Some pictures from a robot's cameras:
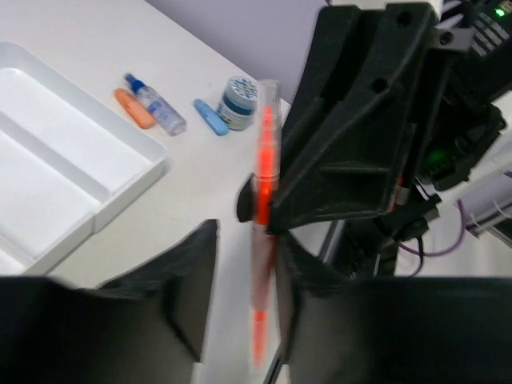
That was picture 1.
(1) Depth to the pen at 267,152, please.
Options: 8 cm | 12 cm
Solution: 12 cm
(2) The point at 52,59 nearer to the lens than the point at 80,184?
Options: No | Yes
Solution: No
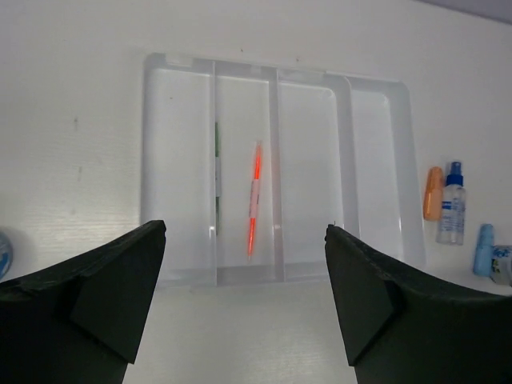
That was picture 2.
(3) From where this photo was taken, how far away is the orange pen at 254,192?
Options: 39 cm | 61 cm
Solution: 39 cm
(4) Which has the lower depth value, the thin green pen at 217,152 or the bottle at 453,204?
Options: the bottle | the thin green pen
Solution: the thin green pen
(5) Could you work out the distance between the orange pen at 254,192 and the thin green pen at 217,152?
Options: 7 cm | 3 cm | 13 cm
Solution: 7 cm
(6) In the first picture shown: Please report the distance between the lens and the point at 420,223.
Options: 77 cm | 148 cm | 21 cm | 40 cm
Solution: 40 cm
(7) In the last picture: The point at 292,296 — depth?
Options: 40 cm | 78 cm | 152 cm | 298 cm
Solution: 40 cm
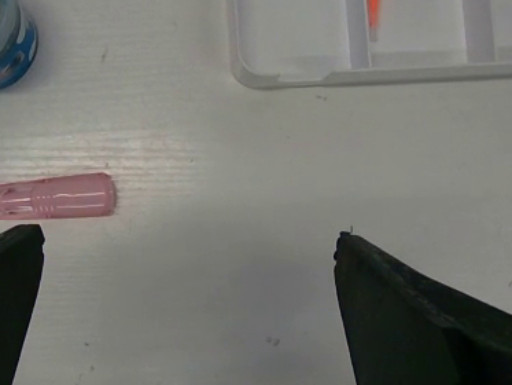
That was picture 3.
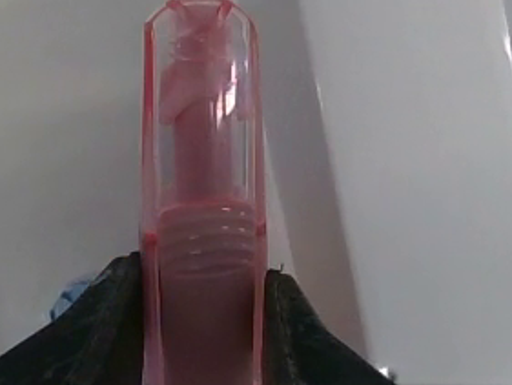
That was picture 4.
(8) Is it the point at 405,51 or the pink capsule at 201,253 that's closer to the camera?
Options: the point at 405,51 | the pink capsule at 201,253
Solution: the pink capsule at 201,253
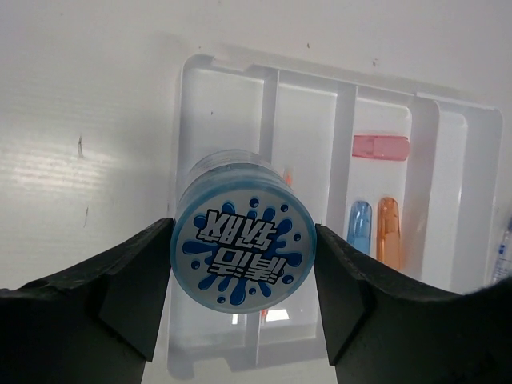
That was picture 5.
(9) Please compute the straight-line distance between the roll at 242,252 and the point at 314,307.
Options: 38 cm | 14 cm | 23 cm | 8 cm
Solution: 23 cm
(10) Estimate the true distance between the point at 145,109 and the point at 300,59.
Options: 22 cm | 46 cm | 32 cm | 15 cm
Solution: 15 cm
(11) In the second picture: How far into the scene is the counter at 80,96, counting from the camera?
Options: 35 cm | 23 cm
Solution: 35 cm
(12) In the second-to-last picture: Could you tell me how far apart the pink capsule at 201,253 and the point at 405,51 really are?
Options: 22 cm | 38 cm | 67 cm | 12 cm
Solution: 12 cm
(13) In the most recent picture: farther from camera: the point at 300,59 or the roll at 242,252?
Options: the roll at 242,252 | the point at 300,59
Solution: the point at 300,59
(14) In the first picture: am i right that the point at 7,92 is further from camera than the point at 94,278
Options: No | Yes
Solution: Yes
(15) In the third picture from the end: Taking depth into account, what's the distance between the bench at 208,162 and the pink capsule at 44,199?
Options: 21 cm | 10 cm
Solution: 10 cm
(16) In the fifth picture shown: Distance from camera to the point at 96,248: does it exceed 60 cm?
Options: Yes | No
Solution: No
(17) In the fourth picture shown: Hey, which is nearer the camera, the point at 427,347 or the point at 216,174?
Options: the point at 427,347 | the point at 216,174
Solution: the point at 216,174
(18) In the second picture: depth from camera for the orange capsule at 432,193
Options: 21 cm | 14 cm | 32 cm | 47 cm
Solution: 47 cm
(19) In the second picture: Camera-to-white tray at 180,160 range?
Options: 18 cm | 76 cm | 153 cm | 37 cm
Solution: 37 cm
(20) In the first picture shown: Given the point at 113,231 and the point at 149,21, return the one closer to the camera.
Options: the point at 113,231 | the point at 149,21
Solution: the point at 113,231
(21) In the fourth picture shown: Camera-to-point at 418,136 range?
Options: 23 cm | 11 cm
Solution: 23 cm
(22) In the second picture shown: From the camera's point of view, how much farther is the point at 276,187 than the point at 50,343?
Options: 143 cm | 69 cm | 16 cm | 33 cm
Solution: 33 cm
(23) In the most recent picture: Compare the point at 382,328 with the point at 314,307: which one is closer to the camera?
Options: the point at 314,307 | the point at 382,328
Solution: the point at 382,328
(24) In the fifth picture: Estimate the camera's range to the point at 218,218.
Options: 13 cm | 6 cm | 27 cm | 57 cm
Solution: 13 cm
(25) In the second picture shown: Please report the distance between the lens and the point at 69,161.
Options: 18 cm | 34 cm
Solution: 34 cm
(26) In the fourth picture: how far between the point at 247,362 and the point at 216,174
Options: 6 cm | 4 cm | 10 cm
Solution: 4 cm
